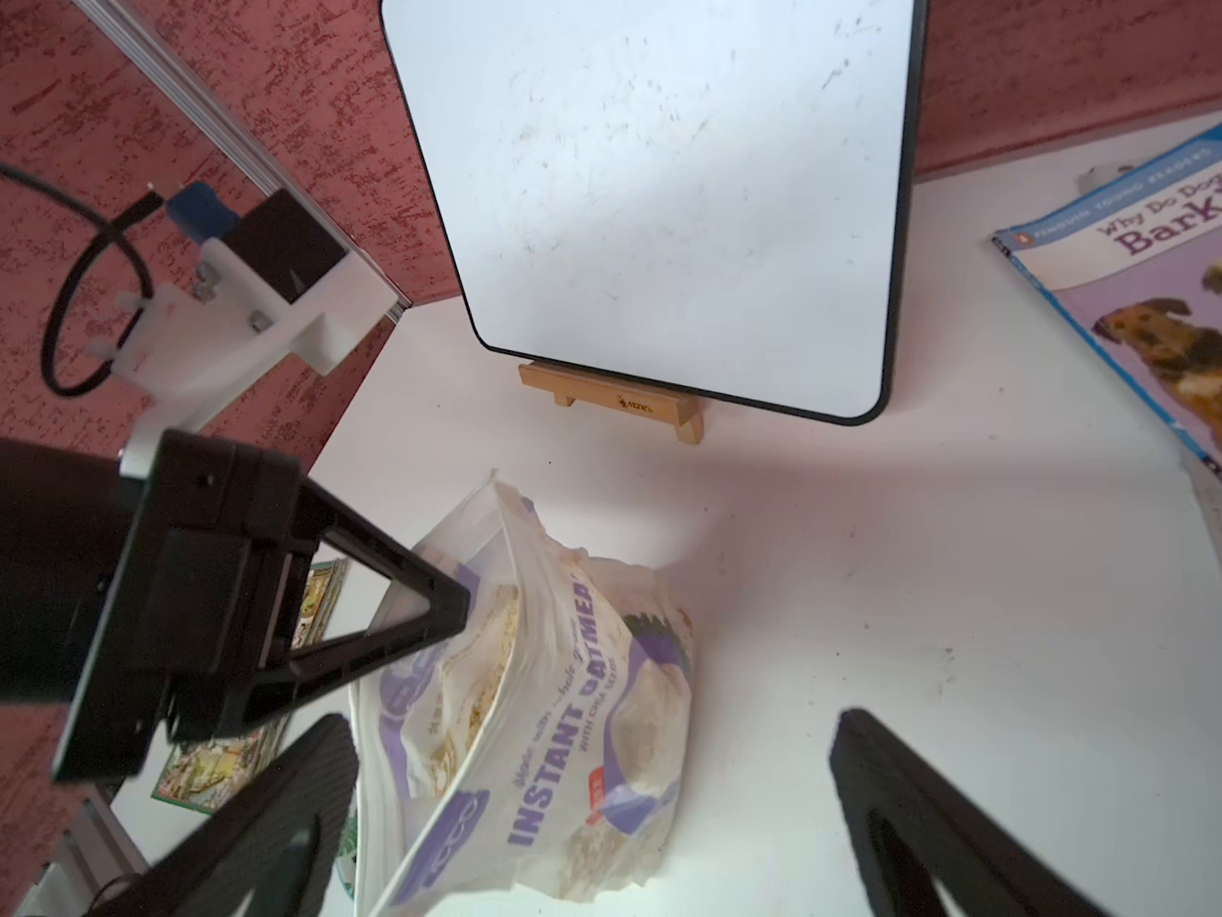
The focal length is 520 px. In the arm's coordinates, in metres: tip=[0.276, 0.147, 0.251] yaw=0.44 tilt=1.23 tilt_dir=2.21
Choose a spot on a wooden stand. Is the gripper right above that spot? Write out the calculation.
Wooden stand: pixel (613, 396)
Spot straight below the gripper: (829, 859)
Error right in the picture ≈ -0.076 m
Error up in the picture ≈ 0.283 m
Picture right, in the arm's axes = (cos(yaw), sin(yaw)) = (cos(0.44), sin(0.44)) = (0.905, 0.426)
Picture up, in the arm's axes = (-sin(yaw), cos(yaw)) = (-0.426, 0.905)
Move = error right × picture right + error up × picture up = -0.076 × (0.905, 0.426) + 0.283 × (-0.426, 0.905) = (-0.189, 0.224) m
Target = tip + move = (0.276, 0.147) + (-0.189, 0.224) = (0.087, 0.371) m
Distance to move = √((-0.189)² + 0.224²) = 0.293 m
Lined up (within 0.02 m)? 0.293 ≥ 0.02, so no
